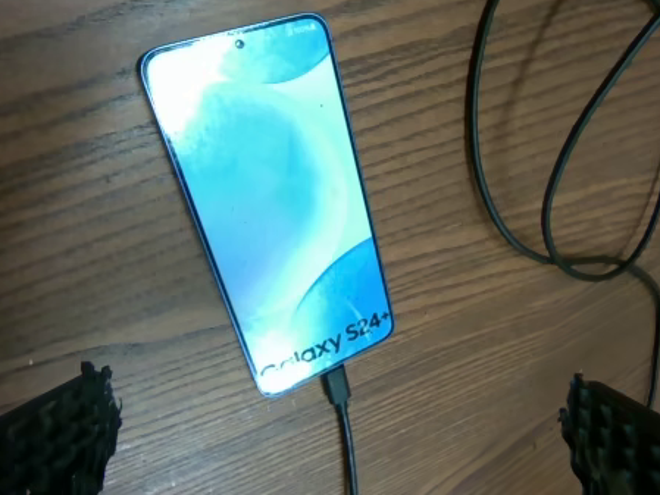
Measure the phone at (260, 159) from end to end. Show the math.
True size ≈ 15.6 cm
Edge pixels: (230, 31), (311, 376)
Apparent size = √((311 − 230)² + (376 − 31)²) = 354 px
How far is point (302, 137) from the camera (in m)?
0.199
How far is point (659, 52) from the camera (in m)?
0.305
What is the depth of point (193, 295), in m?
0.204
